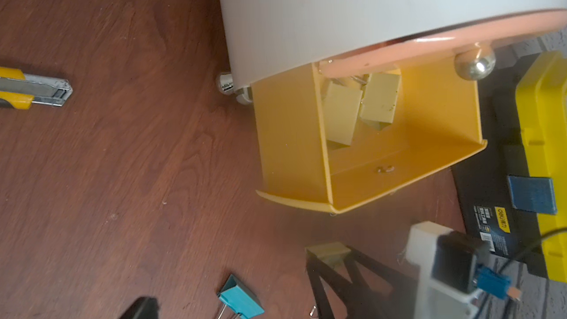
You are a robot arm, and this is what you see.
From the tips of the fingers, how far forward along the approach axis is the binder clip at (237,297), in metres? 0.151m
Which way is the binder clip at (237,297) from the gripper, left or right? Left
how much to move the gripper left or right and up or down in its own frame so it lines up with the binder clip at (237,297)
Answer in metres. Left by 0.027m; down by 0.207m
